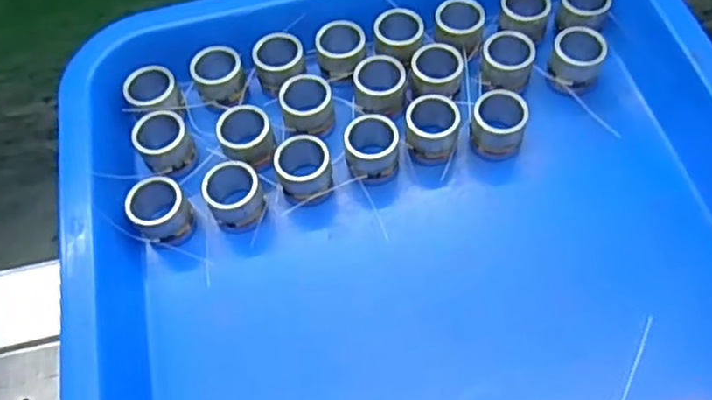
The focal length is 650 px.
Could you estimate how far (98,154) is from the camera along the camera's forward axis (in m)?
0.291

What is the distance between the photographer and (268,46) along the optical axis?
0.326m

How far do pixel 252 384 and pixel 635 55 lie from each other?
9.66 inches

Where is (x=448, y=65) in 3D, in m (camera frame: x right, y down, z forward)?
(0.045, -0.066, 0.318)

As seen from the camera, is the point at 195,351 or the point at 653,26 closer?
the point at 195,351

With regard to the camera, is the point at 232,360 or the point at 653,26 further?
the point at 653,26

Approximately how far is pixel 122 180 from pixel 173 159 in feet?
0.085

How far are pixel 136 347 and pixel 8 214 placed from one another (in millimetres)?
114

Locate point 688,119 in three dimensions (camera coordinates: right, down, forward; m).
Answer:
(0.154, -0.037, 0.299)

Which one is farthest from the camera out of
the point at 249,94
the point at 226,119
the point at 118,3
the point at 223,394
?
the point at 118,3

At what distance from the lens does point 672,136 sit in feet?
1.009

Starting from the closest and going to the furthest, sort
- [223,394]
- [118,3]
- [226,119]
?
1. [223,394]
2. [226,119]
3. [118,3]

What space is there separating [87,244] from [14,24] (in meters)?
0.211

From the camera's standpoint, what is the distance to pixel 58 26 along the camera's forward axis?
0.401m

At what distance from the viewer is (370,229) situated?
29.8cm

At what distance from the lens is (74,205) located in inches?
10.81

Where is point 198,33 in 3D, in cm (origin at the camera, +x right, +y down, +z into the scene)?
(-7.9, -8.3, 32.7)

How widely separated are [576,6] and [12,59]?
1.046 feet

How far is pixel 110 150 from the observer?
0.296 m

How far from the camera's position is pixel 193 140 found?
32.3 cm

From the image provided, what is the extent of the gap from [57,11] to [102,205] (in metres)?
0.191

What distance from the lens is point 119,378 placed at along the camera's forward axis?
24.9 centimetres
